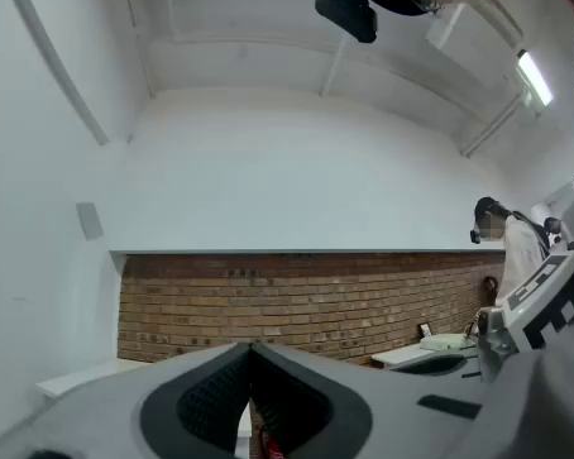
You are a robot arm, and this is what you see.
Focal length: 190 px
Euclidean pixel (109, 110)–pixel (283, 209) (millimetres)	1428
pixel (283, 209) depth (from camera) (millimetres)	1190
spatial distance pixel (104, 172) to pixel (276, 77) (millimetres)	1796
